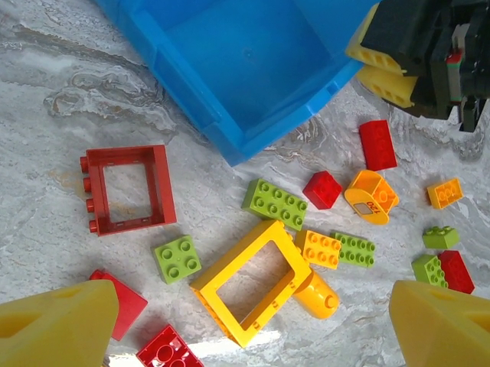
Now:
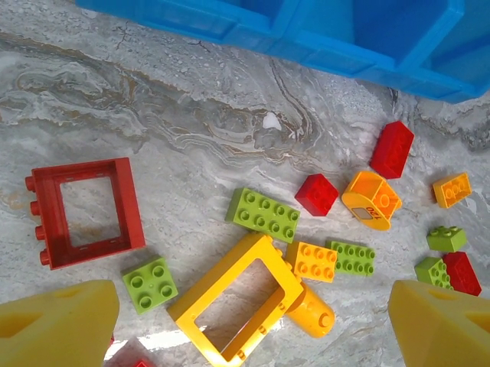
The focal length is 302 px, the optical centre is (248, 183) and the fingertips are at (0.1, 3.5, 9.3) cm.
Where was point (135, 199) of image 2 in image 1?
[169, 181]
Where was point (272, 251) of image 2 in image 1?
[283, 235]
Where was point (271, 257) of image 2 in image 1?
[283, 240]
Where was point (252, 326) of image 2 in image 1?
[265, 303]
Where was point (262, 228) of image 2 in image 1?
[275, 215]
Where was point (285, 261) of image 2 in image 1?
[295, 245]
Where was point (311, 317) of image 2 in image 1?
[318, 298]
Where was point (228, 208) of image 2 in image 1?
[244, 197]
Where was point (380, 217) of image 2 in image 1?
[379, 211]
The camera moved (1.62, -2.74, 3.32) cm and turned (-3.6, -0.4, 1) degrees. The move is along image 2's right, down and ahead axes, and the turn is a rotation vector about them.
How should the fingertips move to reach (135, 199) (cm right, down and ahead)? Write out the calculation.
In image 1: (169, 181)
Lens distortion: small
Without the rotation = (169, 181) rotated by (3.6, 0.4, -1) degrees = (171, 163)
Shift in x = 171 - 135 = 36 px
Pixels from centre = 171 - 248 = -77 px
Depth = (focal length * move right - pixels from centre * move ahead) / shift = (302 * 1.62 - (-77) * 3.32) / 36 = (489.24 - (-255.64)) / 36 = 744.88 / 36 = 20.7 cm
Right of the camera = (x - centre x) * depth / focal length = (135 - 248) * 20.7 / 302 = -7.7 cm
Down from the camera = (y - centre y) * depth / focal length = (199 - 183) * 20.7 / 302 = 1.1 cm
Offset = (right, down, depth) - fingertips = (-7.7, 1.1, 20.7) - (0.1, 3.5, 9.3) = (-7.8, -2.4, 11.4) cm
Would closing now pinch that exact spot? no
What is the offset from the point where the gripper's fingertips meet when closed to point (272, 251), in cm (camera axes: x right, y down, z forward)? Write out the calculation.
In image 1: (283, 235)
Lens distortion: small
Without the rotation = (283, 235) rotated by (3.6, 0.4, -1) degrees = (286, 215)
Shift in y = 215 - 251 = -36 px
Pixels from centre = 215 - 183 = 32 px
Depth = (focal length * move down - pixels from centre * move ahead) / shift = (302 * (-2.74) - 32 * 3.32) / (-36) = (-827.48 - 106.24) / (-36) = -933.72 / (-36) = 25.9 cm
Right of the camera = (x - centre x) * depth / focal length = (272 - 248) * 25.9 / 302 = 2.1 cm
Down from the camera = (y - centre y) * depth / focal length = (251 - 183) * 25.9 / 302 = 5.8 cm
Offset = (right, down, depth) - fingertips = (2.1, 5.8, 25.9) - (0.1, 3.5, 9.3) = (2.0, 2.3, 16.6) cm
Would closing now pinch that exact spot? no
